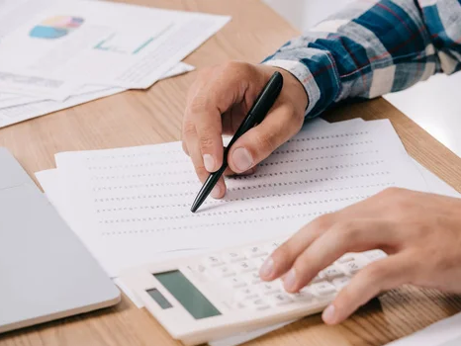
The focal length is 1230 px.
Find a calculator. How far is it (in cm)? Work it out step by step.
Pixel: (232, 291)
Edges: (132, 291), (383, 255)
Apparent size = √((383 − 132)² + (291 − 255)²) = 254 px
True size ≈ 17.2 cm
Depth = focal length × true size / apparent size = 1230 × 17.2 / 254 = 83.3 cm
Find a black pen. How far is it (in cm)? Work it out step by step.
Pixel: (243, 128)
Edges: (192, 212), (281, 74)
Apparent size = √((281 − 192)² + (212 − 74)²) = 164 px
True size ≈ 13.4 cm
Depth = focal length × true size / apparent size = 1230 × 13.4 / 164 = 100.5 cm
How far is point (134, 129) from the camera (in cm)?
105.7
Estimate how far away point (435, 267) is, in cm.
83.7
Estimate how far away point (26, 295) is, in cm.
83.0
